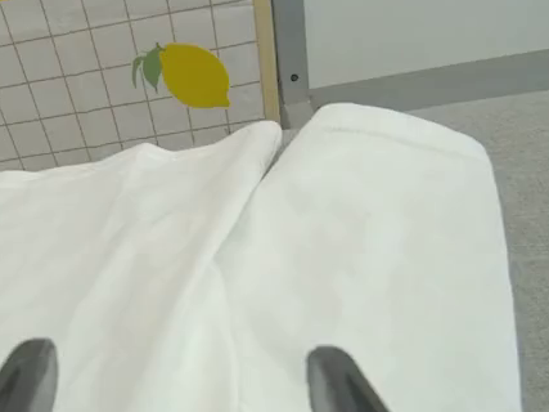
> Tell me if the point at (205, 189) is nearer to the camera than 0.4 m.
yes
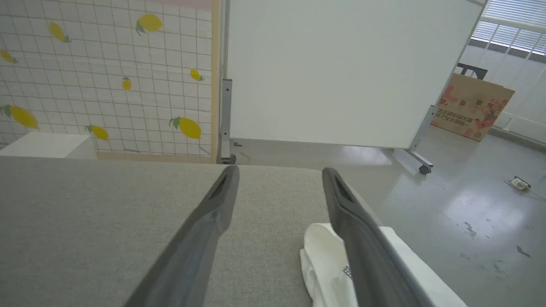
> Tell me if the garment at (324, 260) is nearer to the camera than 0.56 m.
yes
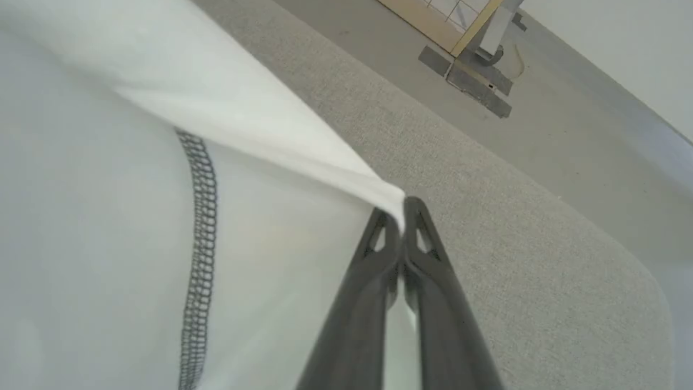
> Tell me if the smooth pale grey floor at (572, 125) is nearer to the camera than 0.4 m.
no
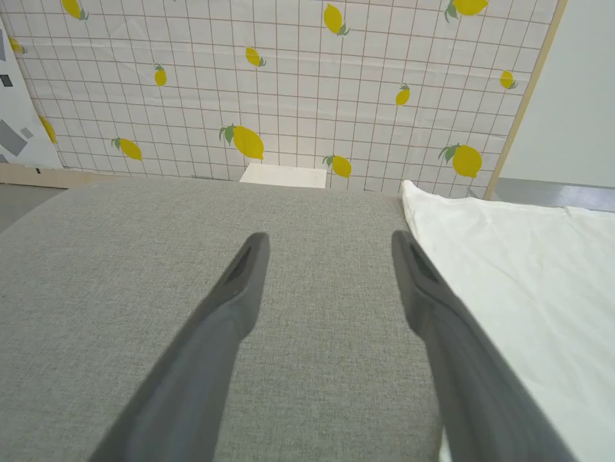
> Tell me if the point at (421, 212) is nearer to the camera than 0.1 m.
no
